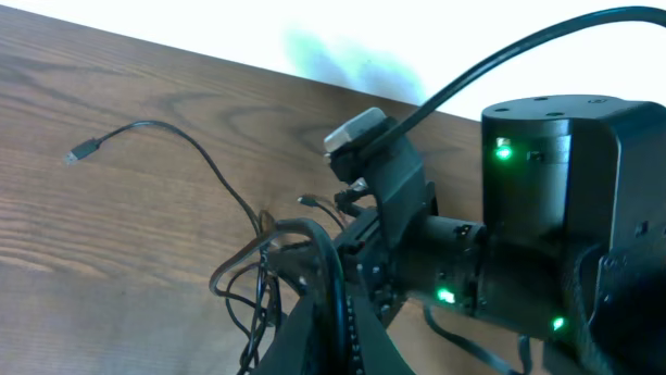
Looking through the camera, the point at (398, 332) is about 50.5 centimeters away.
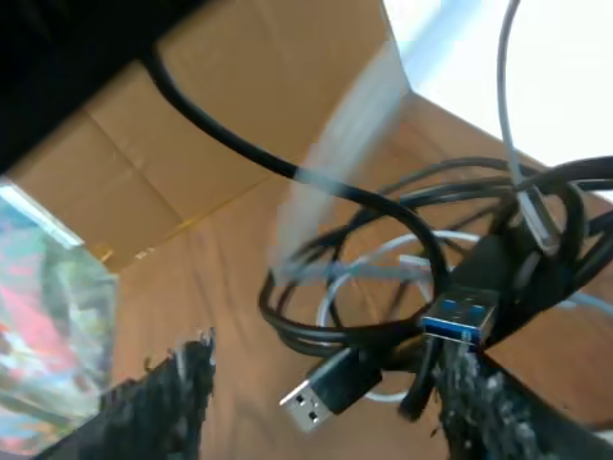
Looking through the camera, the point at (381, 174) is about 79.3 centimeters away.
